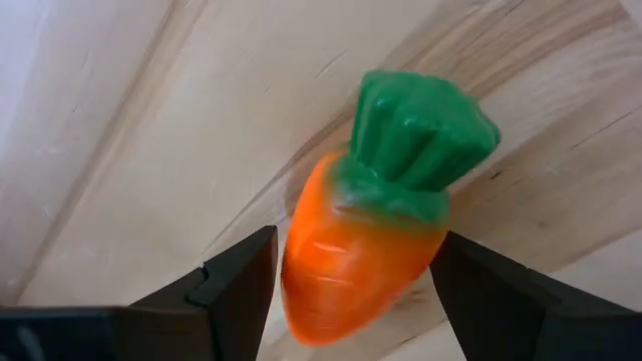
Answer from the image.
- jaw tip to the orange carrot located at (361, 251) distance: 25 millimetres.
